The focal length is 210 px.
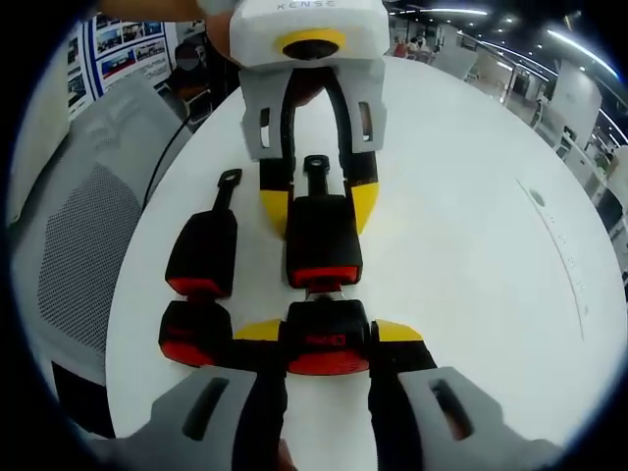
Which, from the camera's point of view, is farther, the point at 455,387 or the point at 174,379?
the point at 174,379

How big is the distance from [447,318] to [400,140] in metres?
0.250

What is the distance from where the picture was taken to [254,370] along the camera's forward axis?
6.2cm

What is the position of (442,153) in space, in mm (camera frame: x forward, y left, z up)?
(260, -184, 122)

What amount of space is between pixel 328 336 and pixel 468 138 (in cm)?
41.5

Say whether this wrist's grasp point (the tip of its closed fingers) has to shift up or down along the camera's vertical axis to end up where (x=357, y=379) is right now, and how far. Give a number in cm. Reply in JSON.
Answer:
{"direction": "down", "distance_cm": 3.3}

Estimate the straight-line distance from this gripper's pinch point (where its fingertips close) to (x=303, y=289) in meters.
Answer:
0.035

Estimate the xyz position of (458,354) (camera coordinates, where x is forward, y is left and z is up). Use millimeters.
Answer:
(112, -105, -92)

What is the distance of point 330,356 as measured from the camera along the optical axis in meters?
0.101

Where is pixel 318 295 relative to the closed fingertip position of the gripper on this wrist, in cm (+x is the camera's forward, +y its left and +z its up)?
(0.4, 0.5, 2.2)

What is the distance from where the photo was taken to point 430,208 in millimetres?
197

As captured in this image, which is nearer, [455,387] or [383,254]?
[455,387]

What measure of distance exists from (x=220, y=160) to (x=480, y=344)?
1.179ft

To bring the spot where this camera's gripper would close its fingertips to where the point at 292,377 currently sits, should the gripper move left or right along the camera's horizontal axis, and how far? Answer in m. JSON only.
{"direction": "left", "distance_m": 0.022}

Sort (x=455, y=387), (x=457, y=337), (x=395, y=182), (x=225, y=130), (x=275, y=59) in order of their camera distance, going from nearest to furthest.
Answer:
(x=455, y=387), (x=275, y=59), (x=457, y=337), (x=395, y=182), (x=225, y=130)

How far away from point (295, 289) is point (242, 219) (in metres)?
0.089

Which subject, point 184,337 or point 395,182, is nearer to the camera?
point 184,337

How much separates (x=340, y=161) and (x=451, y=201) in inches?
5.95

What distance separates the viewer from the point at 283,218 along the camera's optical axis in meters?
0.156

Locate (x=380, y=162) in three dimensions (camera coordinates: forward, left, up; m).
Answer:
(0.240, -0.074, 0.088)

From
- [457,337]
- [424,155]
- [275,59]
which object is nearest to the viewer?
[275,59]

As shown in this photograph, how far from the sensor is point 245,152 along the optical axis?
25.9 centimetres

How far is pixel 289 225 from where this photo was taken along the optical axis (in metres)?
0.154

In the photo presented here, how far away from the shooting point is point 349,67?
0.094m

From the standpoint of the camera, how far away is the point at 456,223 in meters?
0.186

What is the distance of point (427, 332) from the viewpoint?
0.126 meters

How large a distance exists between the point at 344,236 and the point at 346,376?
9.6cm
